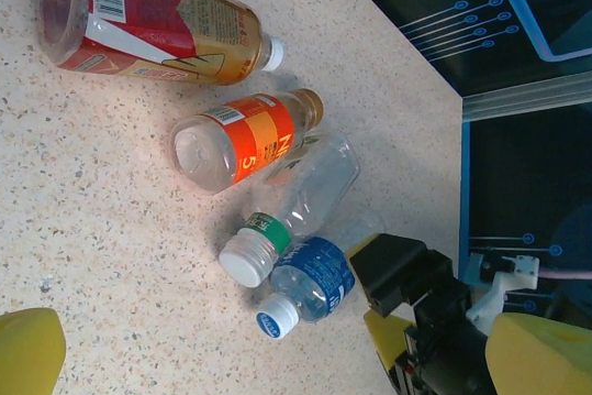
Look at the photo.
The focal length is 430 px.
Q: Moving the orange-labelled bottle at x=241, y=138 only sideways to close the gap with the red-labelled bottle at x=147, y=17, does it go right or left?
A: left
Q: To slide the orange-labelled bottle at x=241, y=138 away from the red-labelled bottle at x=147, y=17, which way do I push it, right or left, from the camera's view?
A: right
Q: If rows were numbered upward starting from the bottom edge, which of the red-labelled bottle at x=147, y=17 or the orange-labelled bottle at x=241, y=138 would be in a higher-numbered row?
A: the red-labelled bottle
